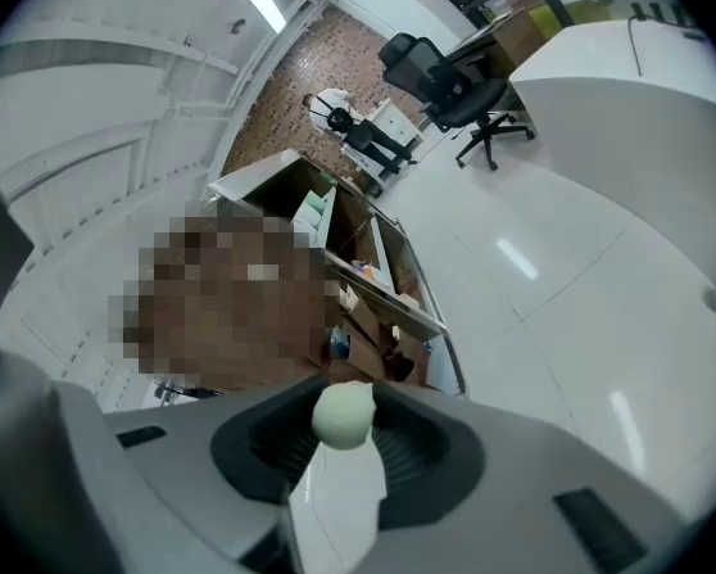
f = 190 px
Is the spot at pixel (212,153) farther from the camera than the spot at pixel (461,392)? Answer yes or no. Yes
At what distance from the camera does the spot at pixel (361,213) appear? About 1.1m
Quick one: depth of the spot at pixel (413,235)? About 1.5m
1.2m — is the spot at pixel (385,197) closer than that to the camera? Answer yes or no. No
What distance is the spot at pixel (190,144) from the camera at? About 1.9m
